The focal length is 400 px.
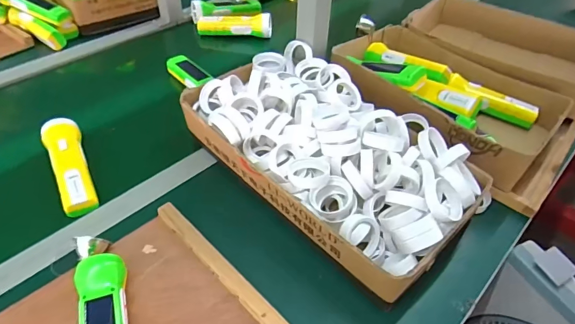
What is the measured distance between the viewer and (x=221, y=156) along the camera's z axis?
581 mm

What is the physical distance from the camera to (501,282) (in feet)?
1.844

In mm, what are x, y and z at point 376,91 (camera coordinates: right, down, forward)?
(141, -111, 631)

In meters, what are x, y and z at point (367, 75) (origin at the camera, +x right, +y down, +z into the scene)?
(0.128, -0.139, 0.637)

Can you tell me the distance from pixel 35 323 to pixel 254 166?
296mm

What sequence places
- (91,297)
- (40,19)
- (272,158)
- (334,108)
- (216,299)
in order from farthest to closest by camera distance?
(40,19) → (334,108) → (272,158) → (216,299) → (91,297)

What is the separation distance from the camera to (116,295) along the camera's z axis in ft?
1.368

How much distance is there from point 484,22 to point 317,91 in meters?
0.539

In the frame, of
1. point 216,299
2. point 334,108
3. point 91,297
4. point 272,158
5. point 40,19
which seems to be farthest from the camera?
point 40,19

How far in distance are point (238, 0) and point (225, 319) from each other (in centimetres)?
82.1

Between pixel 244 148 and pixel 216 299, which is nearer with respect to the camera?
pixel 216 299

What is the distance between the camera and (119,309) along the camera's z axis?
0.412 metres

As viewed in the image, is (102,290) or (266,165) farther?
(266,165)

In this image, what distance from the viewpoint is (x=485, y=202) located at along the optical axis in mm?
574

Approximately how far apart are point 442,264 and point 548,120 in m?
0.345

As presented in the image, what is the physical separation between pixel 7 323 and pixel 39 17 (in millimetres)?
654

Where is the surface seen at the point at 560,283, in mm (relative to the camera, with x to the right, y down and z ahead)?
(342, 152, 497)

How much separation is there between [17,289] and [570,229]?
1.470 meters

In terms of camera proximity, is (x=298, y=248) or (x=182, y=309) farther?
(x=298, y=248)

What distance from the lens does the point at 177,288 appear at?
1.529 feet

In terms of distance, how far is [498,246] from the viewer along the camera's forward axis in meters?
0.536

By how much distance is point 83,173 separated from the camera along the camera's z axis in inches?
22.00

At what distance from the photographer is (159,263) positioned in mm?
489
